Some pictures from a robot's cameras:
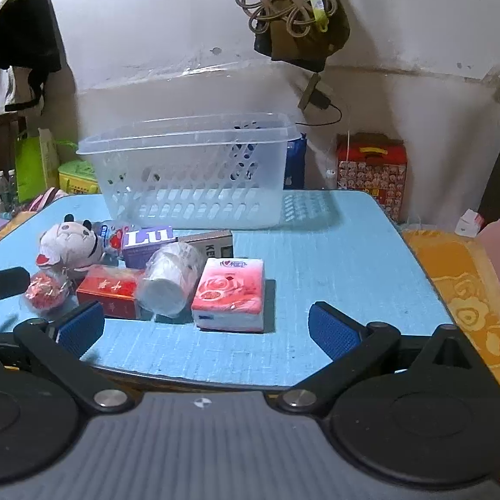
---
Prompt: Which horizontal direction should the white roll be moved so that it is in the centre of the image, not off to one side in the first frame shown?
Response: Right

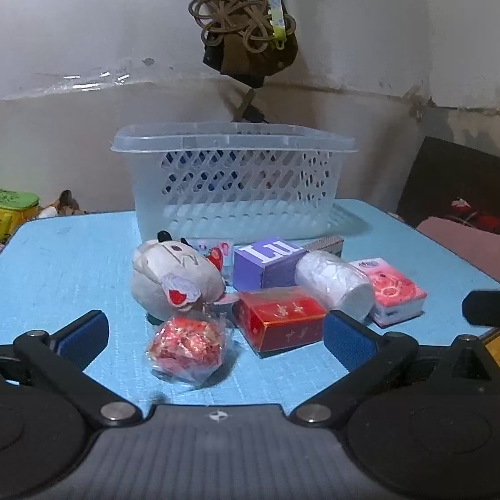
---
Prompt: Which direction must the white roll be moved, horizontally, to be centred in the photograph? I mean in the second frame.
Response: Left

